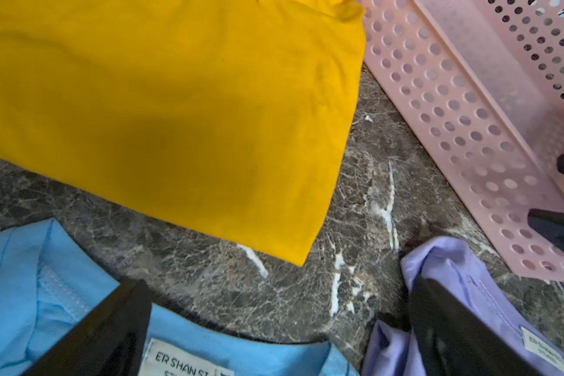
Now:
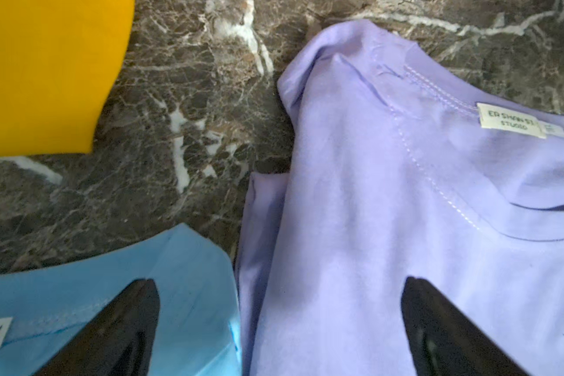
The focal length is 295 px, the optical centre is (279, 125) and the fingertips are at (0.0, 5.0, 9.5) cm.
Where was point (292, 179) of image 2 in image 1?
[415, 342]
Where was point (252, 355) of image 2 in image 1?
out of view
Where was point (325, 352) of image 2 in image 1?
out of view
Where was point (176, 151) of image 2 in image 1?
[334, 283]
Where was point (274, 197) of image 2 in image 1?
[402, 350]
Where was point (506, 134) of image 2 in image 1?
[542, 361]
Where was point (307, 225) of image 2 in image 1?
out of view
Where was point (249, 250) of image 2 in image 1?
out of view
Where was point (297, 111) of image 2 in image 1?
[414, 287]
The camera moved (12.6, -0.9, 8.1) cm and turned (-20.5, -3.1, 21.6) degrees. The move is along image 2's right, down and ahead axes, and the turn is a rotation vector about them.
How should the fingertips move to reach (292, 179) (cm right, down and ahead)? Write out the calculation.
Same point in image 1: (415, 342)
Lens distortion: small
With the camera's turn undone = (415, 342) rotated by (20.5, 3.1, -21.6) degrees = (459, 158)
Disparity in x = 459 - 292 = 167 px
Pixels from centre = 459 - 279 = 180 px
Depth = (focal length × move right - pixels from centre × move ahead) / disparity = (295 × 12.6 - 180 × 8.1) / 167 = (3717 - 1458) / 167 = 2259 / 167 = 13.5 cm
Right of the camera ≈ 0.6 cm
Down from the camera ≈ 2.3 cm
From the fingertips = (right, down, depth) - fingertips = (0.6, 2.3, 13.5) - (0.0, 5.0, 9.5) = (0.6, -2.7, 4.0) cm
Between the fingers? no
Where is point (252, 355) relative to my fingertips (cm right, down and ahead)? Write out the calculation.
Same point in image 1: out of view, so can't triangulate
Depth ≈ 12.1 cm
Right of the camera ≈ -1.1 cm
Down from the camera ≈ 8.8 cm
From the fingertips = (right, down, depth) - fingertips = (-1.1, 8.8, 12.1) - (0.0, 5.0, 9.5) = (-1.1, 3.8, 2.6) cm
Between the fingers? no
